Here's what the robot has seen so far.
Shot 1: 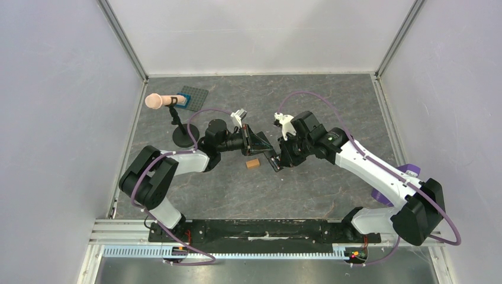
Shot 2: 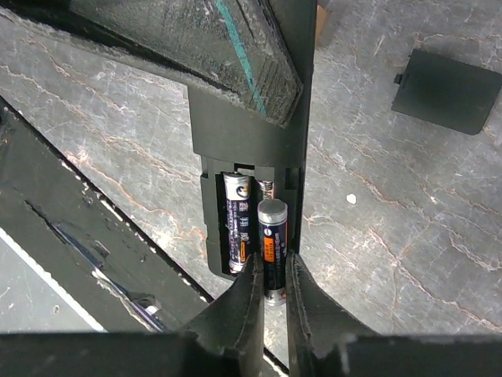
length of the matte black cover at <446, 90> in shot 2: 6 centimeters
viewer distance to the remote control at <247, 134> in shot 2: 12 centimeters
